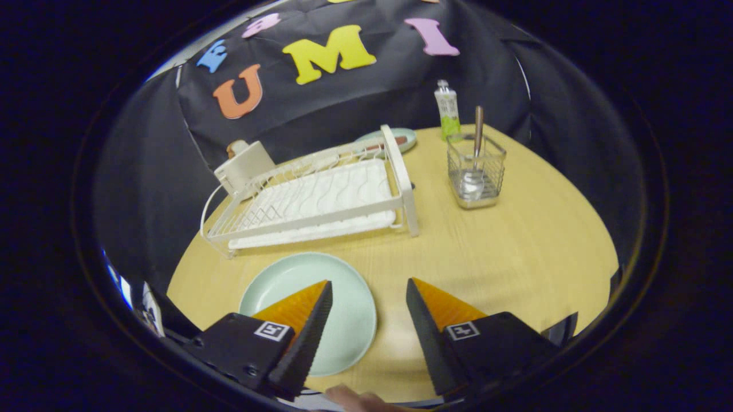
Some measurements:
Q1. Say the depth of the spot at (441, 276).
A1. 201mm.

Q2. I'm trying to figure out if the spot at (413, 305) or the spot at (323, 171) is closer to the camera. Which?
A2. The spot at (413, 305).

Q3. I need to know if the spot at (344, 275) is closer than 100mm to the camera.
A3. No.

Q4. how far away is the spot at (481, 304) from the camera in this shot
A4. 152mm.

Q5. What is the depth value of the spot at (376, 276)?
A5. 225mm.

